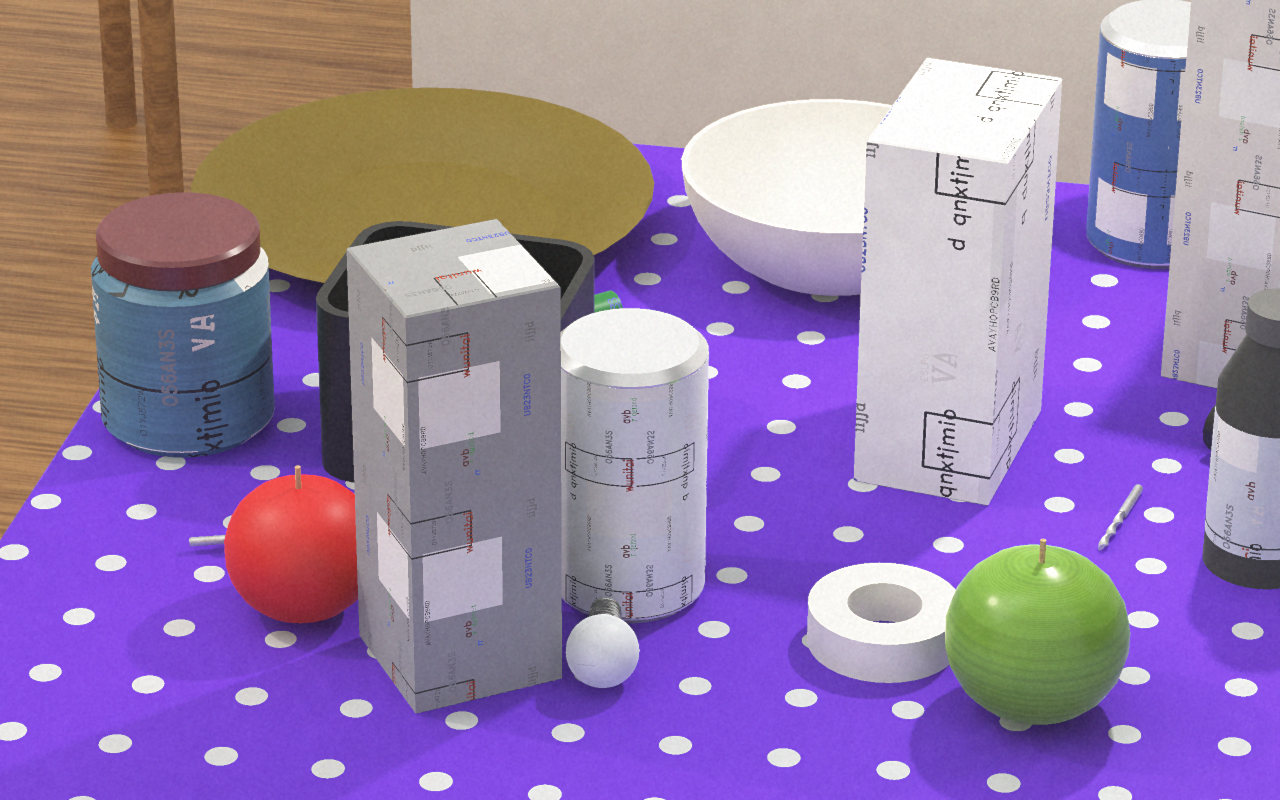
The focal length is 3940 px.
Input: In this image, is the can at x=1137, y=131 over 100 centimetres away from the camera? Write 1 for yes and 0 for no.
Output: 1
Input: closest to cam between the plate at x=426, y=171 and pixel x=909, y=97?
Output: Pixel x=909, y=97
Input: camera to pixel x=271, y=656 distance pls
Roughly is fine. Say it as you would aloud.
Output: One hundred sixty-seven centimetres
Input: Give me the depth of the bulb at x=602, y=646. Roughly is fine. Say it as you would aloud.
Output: One hundred sixty-three centimetres
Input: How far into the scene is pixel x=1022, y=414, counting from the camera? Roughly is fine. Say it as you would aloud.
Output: One hundred eighty-one centimetres
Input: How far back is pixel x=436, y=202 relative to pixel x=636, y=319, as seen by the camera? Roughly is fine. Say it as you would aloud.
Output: Thirty-six centimetres
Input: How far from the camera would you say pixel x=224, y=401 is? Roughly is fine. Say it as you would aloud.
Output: One hundred eighty centimetres
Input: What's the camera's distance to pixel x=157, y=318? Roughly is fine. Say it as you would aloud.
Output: One hundred seventy-seven centimetres
